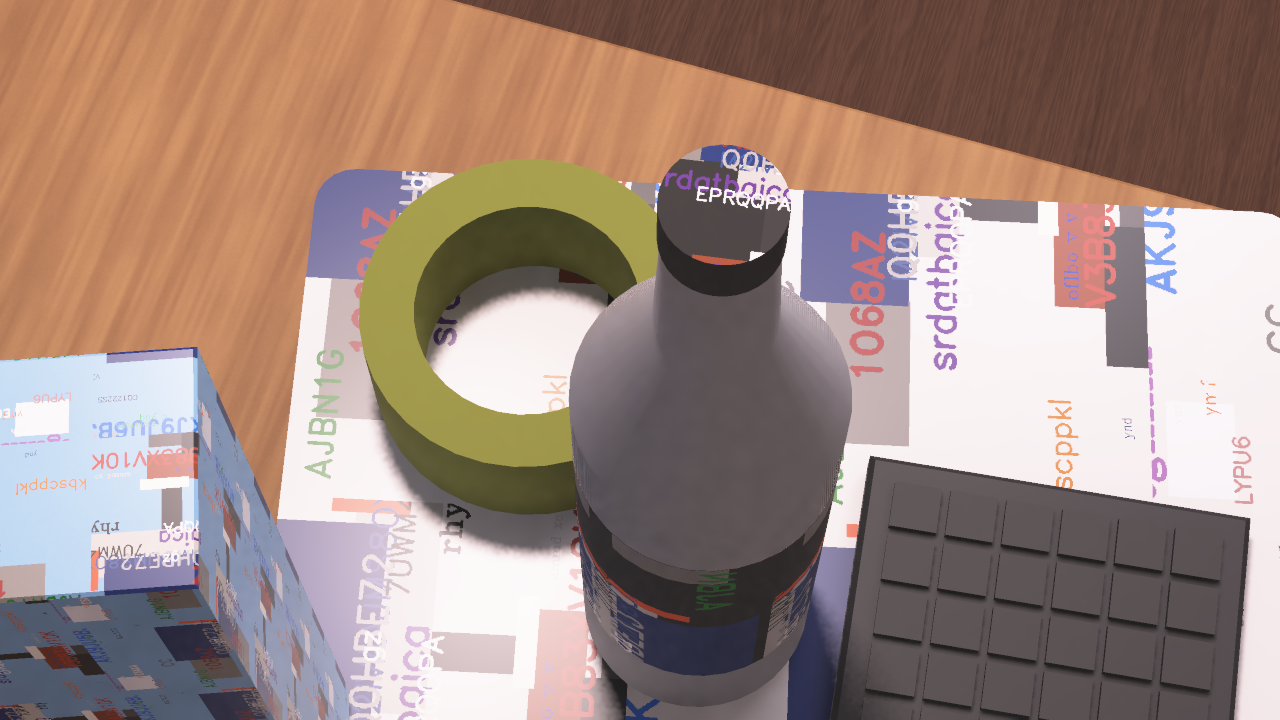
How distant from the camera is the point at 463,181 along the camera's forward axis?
82.1 centimetres

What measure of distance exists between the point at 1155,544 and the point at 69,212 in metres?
0.40

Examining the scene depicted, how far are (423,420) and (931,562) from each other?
0.18 m

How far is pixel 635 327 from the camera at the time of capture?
604 mm

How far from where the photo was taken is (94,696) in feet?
1.90

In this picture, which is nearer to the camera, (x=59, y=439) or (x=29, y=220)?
(x=59, y=439)

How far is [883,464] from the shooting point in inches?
32.17

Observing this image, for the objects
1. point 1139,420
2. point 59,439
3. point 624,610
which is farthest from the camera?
point 1139,420

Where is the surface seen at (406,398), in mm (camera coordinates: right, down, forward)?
(-77, 13, 790)

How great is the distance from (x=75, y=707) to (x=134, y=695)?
0.68 inches

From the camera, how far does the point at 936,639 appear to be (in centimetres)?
79.0

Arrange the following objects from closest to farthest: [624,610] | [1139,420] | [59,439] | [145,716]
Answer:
[59,439], [145,716], [624,610], [1139,420]

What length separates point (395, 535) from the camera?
0.82 metres

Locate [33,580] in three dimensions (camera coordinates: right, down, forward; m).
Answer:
(-0.128, 0.047, 0.507)

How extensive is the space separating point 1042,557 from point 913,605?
0.05 m

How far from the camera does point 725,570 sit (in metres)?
0.66

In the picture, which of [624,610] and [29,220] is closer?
[624,610]

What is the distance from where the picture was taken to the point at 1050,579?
2.630 feet

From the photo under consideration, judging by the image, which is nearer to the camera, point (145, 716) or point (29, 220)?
point (145, 716)

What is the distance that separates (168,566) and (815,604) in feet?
1.14

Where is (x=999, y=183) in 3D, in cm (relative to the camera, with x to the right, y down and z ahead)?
(13.1, -6.4, 87.4)

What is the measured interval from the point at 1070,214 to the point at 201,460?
0.43m

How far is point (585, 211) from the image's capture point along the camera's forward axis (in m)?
0.82
